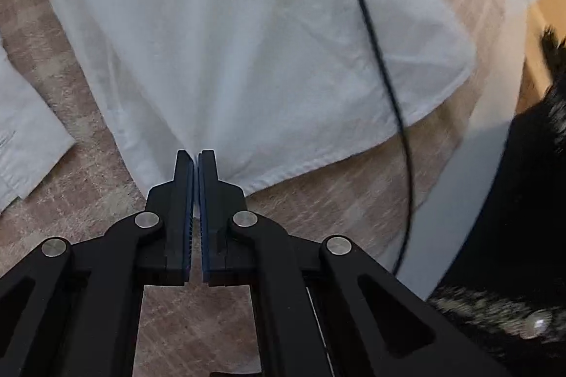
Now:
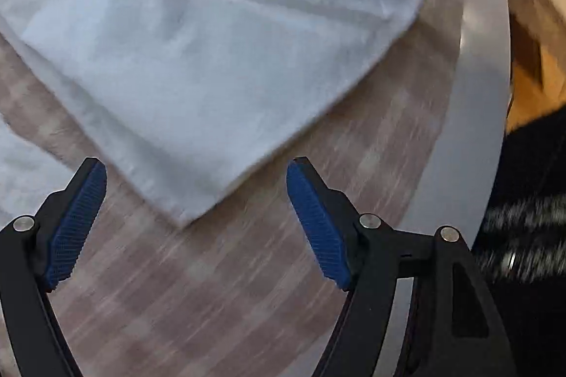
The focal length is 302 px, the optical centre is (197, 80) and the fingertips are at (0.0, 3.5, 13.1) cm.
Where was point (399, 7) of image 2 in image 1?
[417, 100]
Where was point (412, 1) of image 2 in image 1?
[432, 99]
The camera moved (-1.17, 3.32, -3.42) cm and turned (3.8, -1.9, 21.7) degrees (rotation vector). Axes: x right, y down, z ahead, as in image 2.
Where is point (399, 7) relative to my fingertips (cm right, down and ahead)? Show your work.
In image 1: (417, 100)
Lens distortion: too large to triangulate
Estimated depth ≈ 16.6 cm
Right of the camera ≈ 13.7 cm
Down from the camera ≈ -4.9 cm
From the fingertips = (right, down, depth) − fingertips = (13.7, -4.9, 16.6) − (0.0, 3.5, 13.1) = (13.7, -8.4, 3.5) cm
Between the fingers? no
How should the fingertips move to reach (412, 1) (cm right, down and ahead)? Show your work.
In image 1: (432, 99)
Lens distortion: too large to triangulate
Estimated depth ≈ 16.4 cm
Right of the camera ≈ 14.8 cm
Down from the camera ≈ -5.5 cm
From the fingertips = (right, down, depth) − fingertips = (14.8, -5.5, 16.4) − (0.0, 3.5, 13.1) = (14.8, -9.0, 3.3) cm
Between the fingers? no
